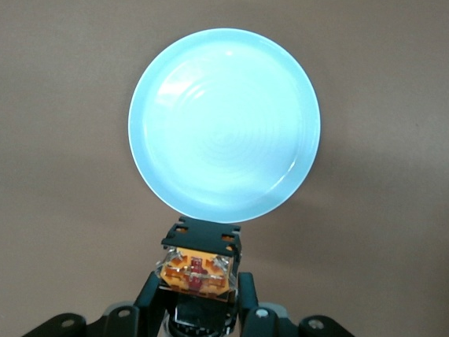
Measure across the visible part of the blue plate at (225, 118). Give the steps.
True size ≈ 18.6 cm
Edges: (128, 125), (319, 125)
Size in the image = 319 − 128 = 191 px
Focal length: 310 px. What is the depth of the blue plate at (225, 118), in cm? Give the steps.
Depth = focal length × true size ÷ size in the image = 310 × 18.6 ÷ 191 = 30.2 cm
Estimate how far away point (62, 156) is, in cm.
32.2
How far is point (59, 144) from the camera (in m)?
0.320
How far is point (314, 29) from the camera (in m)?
0.290
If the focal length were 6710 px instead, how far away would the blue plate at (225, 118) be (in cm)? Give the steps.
Depth = focal length × true size ÷ size in the image = 6710 × 18.6 ÷ 191 = 653.4 cm
